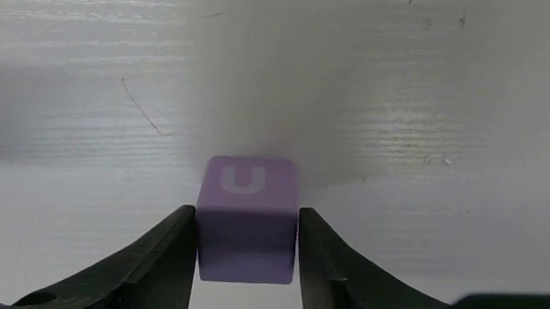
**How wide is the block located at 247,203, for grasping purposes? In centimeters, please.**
~2.9 centimeters

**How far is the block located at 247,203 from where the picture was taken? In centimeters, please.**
~13.3 centimeters

